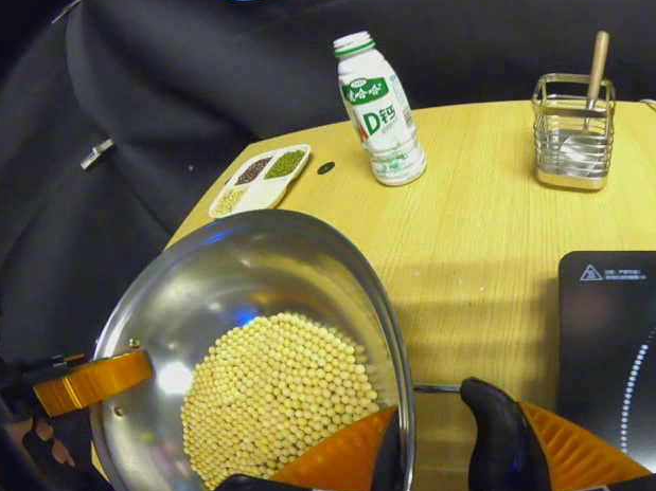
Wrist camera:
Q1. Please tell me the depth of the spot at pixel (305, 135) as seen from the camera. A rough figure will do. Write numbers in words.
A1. six hundred sixty-four millimetres

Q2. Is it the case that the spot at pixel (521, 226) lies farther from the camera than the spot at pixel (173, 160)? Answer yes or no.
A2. no

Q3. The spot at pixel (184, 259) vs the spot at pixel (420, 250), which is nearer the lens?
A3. the spot at pixel (184, 259)

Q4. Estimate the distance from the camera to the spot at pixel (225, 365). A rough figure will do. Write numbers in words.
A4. two hundred fifty-nine millimetres

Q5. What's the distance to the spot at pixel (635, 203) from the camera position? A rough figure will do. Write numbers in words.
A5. two hundred thirty-two millimetres

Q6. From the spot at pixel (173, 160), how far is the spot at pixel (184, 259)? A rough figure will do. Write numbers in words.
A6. six hundred millimetres

